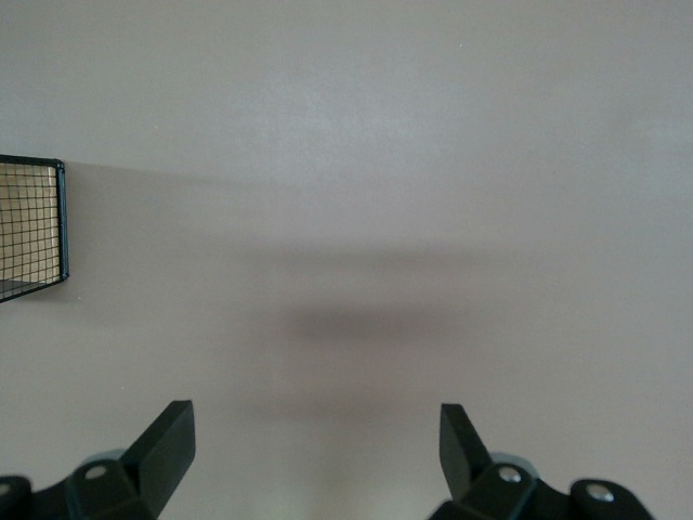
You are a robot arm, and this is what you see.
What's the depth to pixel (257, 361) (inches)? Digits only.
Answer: 22.9
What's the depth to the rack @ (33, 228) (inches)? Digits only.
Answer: 20.7
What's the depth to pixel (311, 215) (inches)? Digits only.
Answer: 21.5
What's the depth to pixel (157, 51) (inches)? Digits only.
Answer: 20.1
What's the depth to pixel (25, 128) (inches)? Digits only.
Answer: 20.7
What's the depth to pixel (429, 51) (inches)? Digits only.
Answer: 20.1
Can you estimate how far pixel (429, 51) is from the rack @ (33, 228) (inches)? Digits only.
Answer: 21.4
